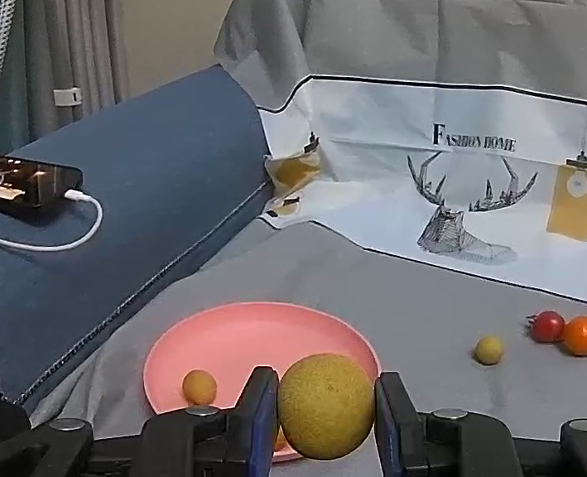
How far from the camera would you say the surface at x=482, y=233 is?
29.6 inches

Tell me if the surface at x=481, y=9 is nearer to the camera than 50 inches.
Yes

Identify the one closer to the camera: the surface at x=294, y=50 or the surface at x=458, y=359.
The surface at x=458, y=359

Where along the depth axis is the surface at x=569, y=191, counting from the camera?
29.6 inches

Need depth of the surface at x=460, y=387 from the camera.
20.4 inches

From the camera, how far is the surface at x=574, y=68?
28.5 inches

